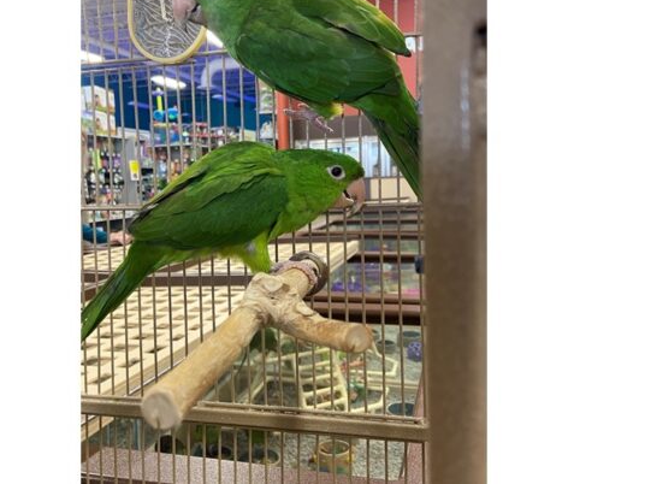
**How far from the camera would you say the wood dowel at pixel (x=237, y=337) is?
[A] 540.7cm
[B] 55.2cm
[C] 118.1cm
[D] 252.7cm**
[B]

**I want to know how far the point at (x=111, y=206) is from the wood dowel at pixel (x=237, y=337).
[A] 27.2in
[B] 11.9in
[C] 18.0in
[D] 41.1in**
[B]

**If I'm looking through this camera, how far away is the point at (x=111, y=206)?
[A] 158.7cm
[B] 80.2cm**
[B]

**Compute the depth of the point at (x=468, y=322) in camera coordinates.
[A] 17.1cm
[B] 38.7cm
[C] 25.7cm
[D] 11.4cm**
[B]

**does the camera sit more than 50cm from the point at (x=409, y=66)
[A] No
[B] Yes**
[B]

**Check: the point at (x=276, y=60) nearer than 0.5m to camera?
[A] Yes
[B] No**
[B]

